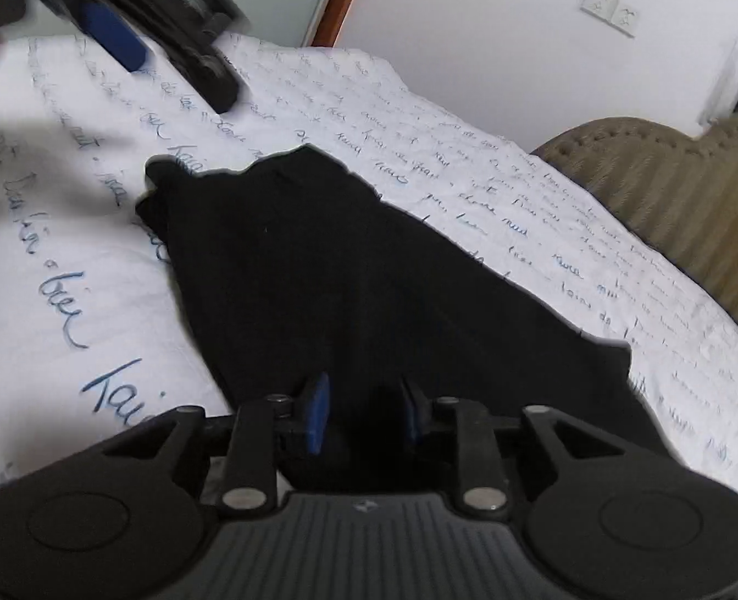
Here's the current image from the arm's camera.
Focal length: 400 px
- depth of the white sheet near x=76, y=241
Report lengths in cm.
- Depth: 16.0 centimeters.
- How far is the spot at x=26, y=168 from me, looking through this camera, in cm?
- Around 17.7 centimeters.
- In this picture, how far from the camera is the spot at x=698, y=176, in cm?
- The camera is 81.0 centimeters from the spot at x=698, y=176.
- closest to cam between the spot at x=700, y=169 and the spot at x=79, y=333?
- It looks like the spot at x=79, y=333 is nearer.
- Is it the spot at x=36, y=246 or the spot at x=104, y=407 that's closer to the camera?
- Pretty sure it's the spot at x=104, y=407.
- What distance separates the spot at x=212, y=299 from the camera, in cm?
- I'd estimate 16.1 centimeters.
